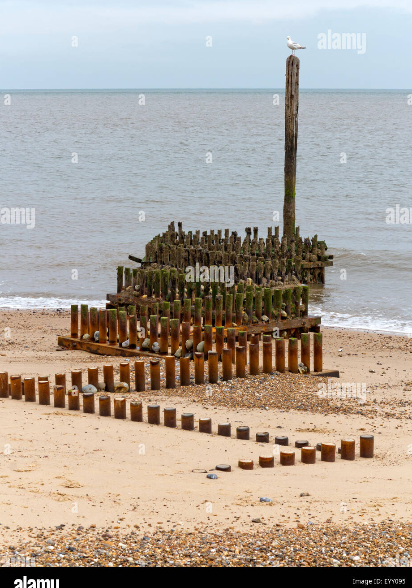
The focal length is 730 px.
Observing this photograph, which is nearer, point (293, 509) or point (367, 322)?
point (293, 509)

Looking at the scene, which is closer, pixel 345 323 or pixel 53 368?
pixel 53 368

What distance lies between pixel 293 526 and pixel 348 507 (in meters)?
0.55

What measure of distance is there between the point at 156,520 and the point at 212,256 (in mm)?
8698

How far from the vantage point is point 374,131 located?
3089 inches

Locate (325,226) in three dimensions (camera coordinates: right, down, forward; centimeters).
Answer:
(483, -274, 2958)

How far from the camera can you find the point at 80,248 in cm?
2418

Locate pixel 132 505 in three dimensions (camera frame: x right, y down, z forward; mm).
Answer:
(-495, 1421, 4929)

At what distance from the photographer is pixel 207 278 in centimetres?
1174

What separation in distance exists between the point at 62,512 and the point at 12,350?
6836 millimetres

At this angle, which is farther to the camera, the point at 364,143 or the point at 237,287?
the point at 364,143

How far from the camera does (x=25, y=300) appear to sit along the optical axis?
17.2 metres

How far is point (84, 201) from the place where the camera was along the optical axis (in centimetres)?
3595

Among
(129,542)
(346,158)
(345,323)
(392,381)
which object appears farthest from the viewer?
(346,158)

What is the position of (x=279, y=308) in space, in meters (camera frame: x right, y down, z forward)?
(1.11, 0.22, 11.12)

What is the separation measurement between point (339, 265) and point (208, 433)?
16.1 metres

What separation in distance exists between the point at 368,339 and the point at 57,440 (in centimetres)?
811

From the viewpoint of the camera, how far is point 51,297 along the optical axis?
1768cm

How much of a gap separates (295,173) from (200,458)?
12198 millimetres

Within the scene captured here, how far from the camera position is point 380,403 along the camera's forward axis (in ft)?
27.8

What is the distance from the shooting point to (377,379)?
9.82 meters

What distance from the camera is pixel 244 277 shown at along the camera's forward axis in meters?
12.2

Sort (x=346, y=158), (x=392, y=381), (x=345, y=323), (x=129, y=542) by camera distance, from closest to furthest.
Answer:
(x=129, y=542) < (x=392, y=381) < (x=345, y=323) < (x=346, y=158)
